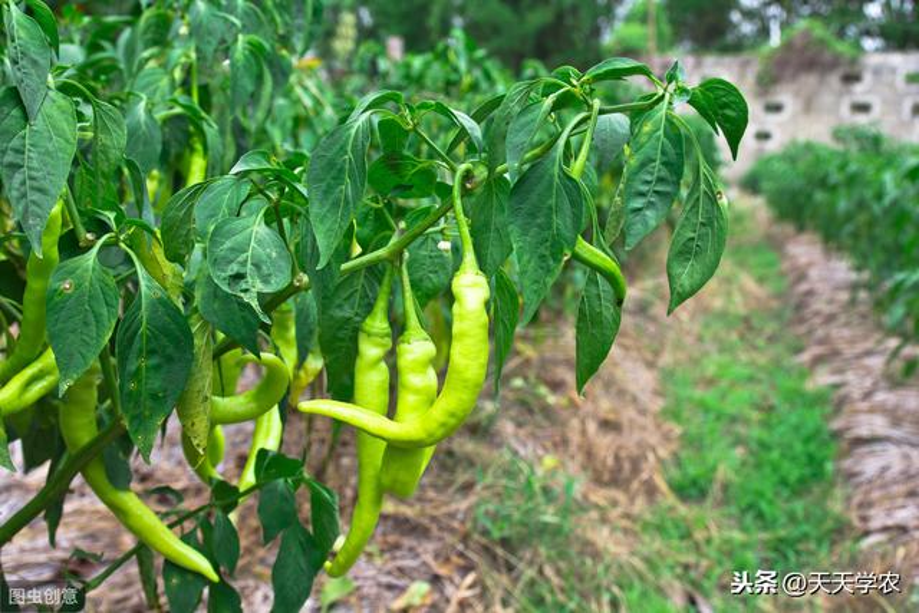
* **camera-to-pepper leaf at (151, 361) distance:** 75.7 cm.
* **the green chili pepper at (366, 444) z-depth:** 79.0 cm.
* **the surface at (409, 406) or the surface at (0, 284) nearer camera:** The surface at (409, 406).
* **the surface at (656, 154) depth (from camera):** 73.8 cm.
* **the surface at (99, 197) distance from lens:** 83.7 cm.
